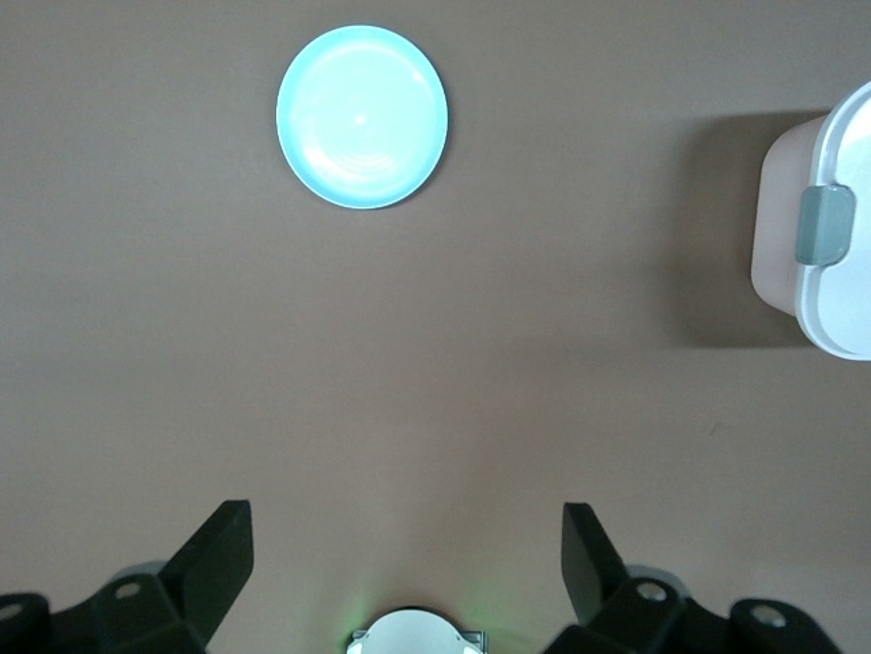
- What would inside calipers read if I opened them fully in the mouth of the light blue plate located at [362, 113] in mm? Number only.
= 169
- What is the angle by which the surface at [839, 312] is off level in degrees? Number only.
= 1
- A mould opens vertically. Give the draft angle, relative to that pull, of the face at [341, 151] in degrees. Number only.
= 89
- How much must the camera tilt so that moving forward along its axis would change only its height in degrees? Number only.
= 13
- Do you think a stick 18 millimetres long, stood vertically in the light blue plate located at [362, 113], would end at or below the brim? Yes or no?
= No
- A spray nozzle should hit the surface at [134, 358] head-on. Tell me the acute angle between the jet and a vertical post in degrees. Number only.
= 0
